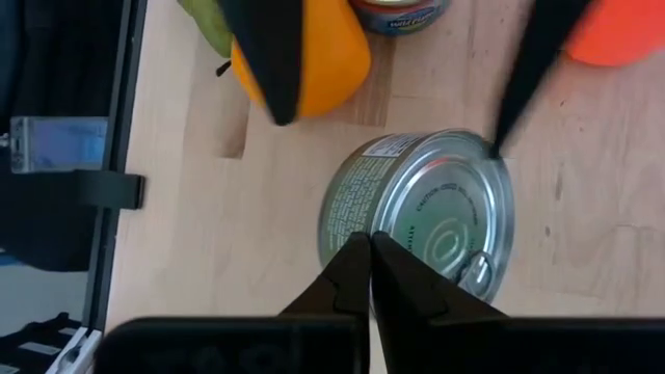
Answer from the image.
The estimated depth of the green label at <426, 212> from the camera is 4.5 inches.
When point <561, 90> and point <37, 174> are compared by camera distance, the farther is point <37, 174>.
In this image, the depth of point <353, 357> is roughly 1.4 inches.
Seen from the camera, of point <1, 165> and point <550, 325> the further one is point <1, 165>.
Taking depth into account, point <561, 90> and the green label at <426, 212> are 5.8 inches apart.
The vector from point <386, 157> to point <550, 325> has a length of 3.2 inches.
